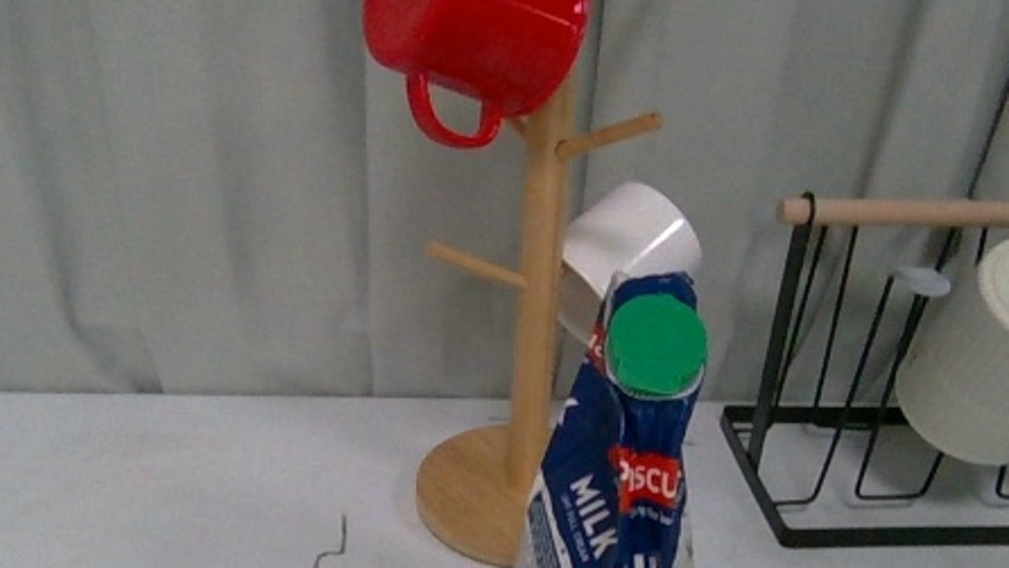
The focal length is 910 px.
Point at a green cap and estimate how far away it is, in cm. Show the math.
Position in the image: (657, 349)
Edge pixels: (607, 345), (706, 345)
Size in pixels = 706 - 607 = 99 px
True size: about 2.9 cm
Depth = focal length * true size / size in pixels = 910 * 2.9 / 99 = 26.7 cm
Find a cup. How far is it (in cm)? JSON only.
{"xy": [476, 5], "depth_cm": 34.4}
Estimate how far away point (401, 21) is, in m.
0.352
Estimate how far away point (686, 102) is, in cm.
49.1
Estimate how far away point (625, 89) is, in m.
0.485
